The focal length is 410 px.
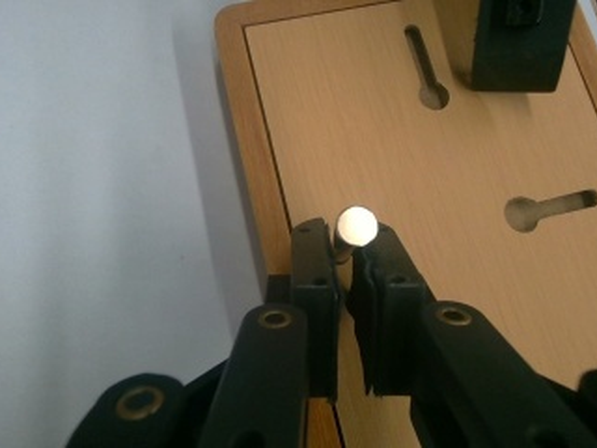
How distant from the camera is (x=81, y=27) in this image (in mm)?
121

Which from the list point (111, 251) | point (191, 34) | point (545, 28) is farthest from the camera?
point (191, 34)

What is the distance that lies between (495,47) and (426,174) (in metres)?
0.033

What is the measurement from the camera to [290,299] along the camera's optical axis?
0.255 ft

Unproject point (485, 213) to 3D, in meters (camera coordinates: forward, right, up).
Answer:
(0.105, 0.049, 0.003)

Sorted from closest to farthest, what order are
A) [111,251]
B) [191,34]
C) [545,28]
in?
1. [545,28]
2. [111,251]
3. [191,34]

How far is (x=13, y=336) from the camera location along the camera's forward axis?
3.72 inches

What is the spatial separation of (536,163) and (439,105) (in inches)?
1.21

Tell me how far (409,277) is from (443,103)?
6.5cm

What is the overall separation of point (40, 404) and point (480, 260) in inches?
4.36

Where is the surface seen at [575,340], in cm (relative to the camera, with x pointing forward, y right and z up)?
(9.8, 6.8, -2.9)

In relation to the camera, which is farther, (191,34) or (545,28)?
(191,34)

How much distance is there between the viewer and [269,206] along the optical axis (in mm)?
104

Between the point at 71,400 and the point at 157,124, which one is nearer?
the point at 71,400

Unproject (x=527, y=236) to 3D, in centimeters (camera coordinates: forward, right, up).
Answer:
(10.4, 5.9, -0.3)

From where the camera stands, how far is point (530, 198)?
10.6 cm

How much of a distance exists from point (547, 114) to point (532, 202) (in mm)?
28

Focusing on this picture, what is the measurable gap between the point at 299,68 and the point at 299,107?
0.012 metres

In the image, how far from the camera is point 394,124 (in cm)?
11.1

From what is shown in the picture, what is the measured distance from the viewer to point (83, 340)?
101 mm

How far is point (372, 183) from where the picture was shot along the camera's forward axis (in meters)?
0.106

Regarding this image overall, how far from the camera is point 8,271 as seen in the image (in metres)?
0.097

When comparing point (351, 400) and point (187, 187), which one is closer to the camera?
point (351, 400)
